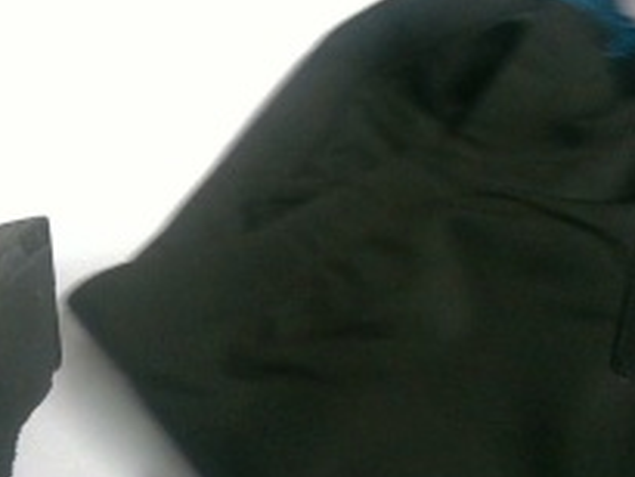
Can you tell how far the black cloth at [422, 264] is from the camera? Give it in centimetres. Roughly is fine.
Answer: 23 centimetres
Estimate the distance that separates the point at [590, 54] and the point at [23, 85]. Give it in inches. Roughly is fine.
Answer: 9 inches
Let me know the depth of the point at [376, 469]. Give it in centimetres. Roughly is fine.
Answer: 19 centimetres
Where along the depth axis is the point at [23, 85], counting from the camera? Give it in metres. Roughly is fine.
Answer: 0.24 metres
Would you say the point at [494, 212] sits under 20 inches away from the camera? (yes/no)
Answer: yes
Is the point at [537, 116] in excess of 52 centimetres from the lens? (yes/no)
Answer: no
